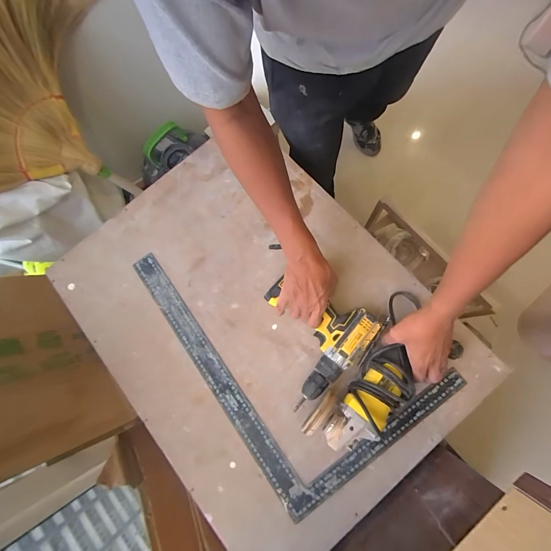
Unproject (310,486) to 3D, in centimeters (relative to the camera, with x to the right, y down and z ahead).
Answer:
(6.4, 38.7, 52.4)

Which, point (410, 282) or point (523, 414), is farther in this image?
point (523, 414)

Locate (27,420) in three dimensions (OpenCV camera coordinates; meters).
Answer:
(-0.515, 0.302, 0.600)

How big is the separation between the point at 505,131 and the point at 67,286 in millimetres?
1648

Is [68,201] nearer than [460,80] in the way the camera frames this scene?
Yes

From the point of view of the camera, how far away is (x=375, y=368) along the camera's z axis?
0.51m

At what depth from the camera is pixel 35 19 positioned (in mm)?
660

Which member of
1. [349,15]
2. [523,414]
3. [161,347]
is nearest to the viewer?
[349,15]

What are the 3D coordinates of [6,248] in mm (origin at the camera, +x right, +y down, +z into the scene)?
(-675, -68, 724)

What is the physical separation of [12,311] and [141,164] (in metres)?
0.65

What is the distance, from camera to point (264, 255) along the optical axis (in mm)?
630

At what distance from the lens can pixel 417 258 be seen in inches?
46.02

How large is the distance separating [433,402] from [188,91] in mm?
635

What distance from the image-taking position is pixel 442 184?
4.211 ft

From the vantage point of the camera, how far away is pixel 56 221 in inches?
28.41

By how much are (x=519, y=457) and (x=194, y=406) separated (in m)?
1.13

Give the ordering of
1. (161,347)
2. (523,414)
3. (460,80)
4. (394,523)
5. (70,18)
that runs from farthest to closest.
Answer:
(460,80)
(523,414)
(70,18)
(161,347)
(394,523)

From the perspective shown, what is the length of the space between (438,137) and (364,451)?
1.38m

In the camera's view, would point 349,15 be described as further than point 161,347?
No

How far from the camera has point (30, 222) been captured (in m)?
0.71

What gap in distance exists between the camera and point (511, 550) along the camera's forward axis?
257mm

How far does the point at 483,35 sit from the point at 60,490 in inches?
81.58

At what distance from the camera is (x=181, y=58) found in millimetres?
301
